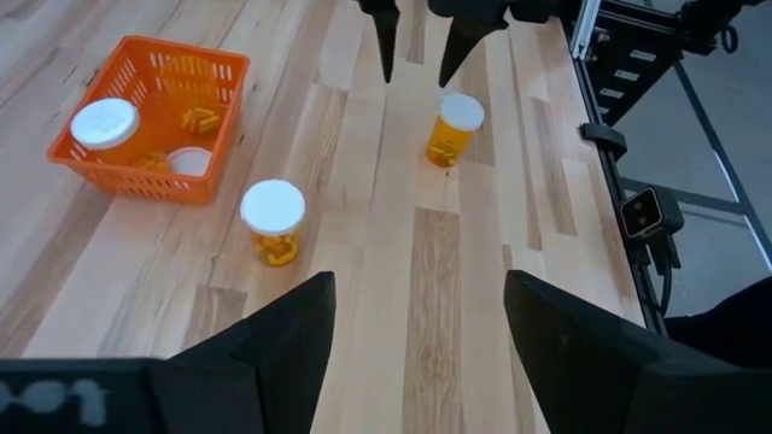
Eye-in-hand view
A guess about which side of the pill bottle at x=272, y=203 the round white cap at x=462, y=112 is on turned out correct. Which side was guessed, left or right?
right
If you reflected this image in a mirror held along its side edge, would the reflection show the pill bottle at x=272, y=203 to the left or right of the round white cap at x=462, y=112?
right
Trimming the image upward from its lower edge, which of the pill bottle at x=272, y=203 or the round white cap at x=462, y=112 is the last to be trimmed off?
the round white cap
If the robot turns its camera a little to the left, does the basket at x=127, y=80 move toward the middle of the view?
yes
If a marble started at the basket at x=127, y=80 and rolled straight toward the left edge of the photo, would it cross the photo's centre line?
no
